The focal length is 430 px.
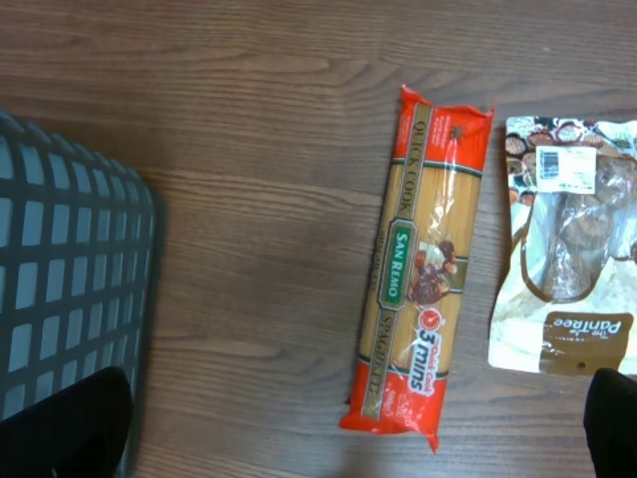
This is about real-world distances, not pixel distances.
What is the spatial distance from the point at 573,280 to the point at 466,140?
0.152 metres

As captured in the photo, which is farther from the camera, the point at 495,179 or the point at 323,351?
the point at 323,351

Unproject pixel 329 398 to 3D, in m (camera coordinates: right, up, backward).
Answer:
(0.012, -0.156, -0.419)

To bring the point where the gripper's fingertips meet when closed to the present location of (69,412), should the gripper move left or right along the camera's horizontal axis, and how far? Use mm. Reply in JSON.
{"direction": "left", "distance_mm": 48}

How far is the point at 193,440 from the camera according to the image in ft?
1.461

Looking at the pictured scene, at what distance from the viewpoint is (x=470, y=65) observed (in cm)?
39.1

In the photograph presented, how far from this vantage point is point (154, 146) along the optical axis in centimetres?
44.7

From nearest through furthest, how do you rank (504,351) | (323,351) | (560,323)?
(560,323) < (504,351) < (323,351)

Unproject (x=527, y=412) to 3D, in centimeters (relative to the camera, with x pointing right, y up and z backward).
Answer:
(19.5, -16.2, -38.5)

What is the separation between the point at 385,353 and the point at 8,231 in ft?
0.914

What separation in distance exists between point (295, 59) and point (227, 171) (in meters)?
0.128

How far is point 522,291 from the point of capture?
361 mm

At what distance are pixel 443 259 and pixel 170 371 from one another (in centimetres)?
29.5

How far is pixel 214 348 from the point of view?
439mm

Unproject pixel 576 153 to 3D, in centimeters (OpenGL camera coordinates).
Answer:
(21.7, 7.2, -34.5)

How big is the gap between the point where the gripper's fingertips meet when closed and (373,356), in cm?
29.5

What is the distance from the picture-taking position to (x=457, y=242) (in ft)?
1.195

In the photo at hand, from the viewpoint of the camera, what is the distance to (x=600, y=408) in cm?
8.4

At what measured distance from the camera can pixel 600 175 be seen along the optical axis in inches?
13.48

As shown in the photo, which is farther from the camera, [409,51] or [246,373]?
[246,373]

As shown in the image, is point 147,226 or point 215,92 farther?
point 215,92

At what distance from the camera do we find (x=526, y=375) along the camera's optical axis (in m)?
0.385

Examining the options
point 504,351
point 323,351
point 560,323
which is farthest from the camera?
point 323,351

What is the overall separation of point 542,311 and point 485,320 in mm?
52

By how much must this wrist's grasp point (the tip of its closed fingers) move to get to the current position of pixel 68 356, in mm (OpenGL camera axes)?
(-174, -45, -206)

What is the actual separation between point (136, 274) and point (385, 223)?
0.219m

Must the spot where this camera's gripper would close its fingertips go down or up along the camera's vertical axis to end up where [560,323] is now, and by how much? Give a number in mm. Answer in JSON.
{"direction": "down", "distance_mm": 39}
